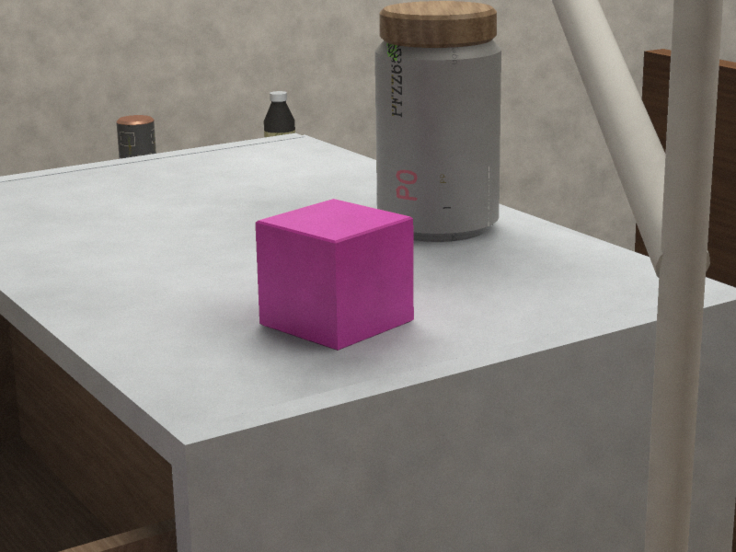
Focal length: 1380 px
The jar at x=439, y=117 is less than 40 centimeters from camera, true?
No.
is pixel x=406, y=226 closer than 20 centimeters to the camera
No.
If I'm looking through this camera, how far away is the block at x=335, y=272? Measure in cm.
Approximately 52.6 centimeters.
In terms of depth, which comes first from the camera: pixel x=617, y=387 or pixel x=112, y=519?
The closer one is pixel x=617, y=387.
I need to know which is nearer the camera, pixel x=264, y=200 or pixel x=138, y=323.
That would be pixel x=138, y=323.
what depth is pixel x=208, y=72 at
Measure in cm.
Roughly 320.5 centimeters.
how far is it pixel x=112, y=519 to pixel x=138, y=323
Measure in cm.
Somewhere around 17.8 centimeters.
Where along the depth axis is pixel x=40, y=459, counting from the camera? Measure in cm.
Close to 80.0 centimeters.
